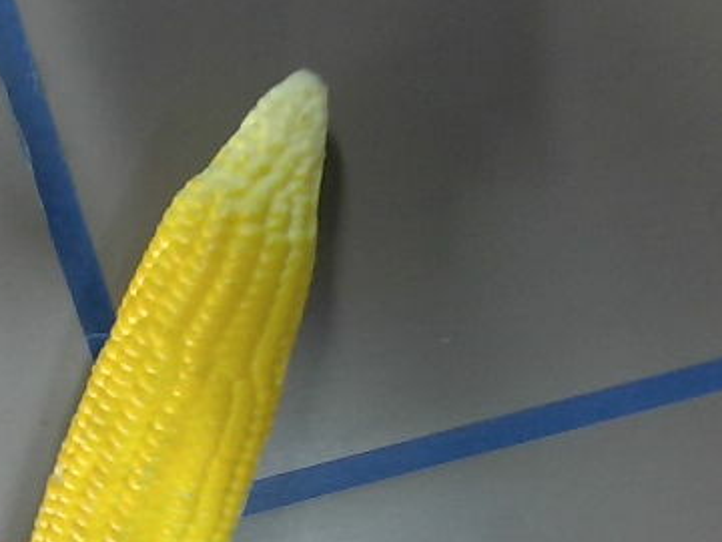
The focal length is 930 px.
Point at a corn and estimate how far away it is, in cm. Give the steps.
Position in the image: (157, 464)
Edges: (89, 382), (262, 447)
Span in pixels = √((262 − 89)² + (447 − 382)²) = 185 px
True span ≈ 4.5 cm
Distance from the camera = focal length × true span / span in pixels = 930 × 4.5 / 185 = 22.6 cm
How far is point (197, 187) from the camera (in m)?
0.220
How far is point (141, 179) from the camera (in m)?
0.246
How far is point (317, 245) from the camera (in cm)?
25.2
